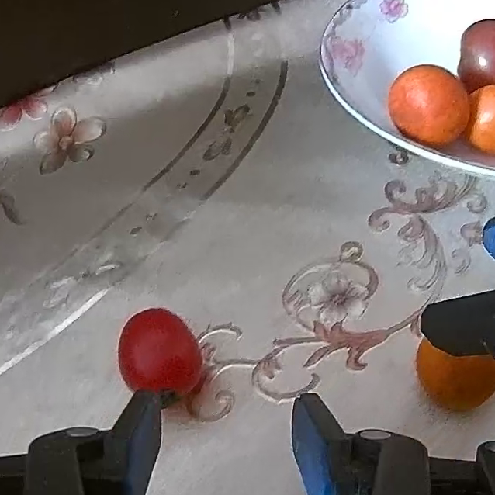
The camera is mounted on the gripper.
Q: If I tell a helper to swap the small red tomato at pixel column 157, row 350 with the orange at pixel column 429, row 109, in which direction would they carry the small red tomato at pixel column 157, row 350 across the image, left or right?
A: right
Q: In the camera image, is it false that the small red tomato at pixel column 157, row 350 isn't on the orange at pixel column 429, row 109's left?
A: yes
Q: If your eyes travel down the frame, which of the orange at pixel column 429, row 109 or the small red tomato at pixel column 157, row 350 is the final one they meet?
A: the small red tomato
